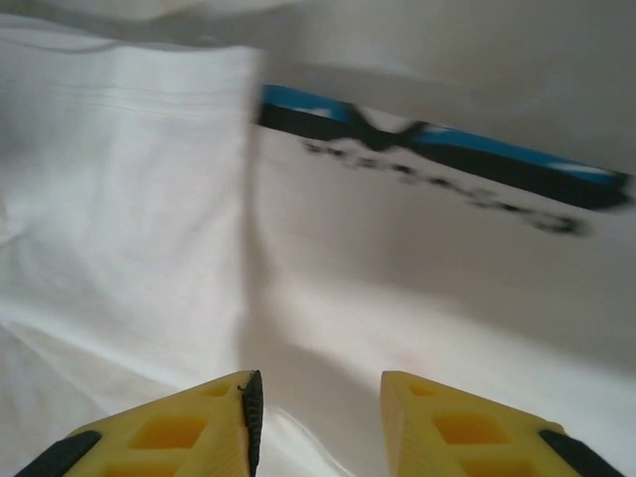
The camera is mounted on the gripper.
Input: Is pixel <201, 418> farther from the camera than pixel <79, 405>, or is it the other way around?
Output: Pixel <79, 405>
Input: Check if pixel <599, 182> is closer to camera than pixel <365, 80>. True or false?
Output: True
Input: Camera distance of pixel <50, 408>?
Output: 247 millimeters
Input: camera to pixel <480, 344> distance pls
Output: 122 millimeters
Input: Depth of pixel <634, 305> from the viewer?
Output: 103 millimeters
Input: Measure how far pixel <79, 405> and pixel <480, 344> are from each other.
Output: 231 millimeters
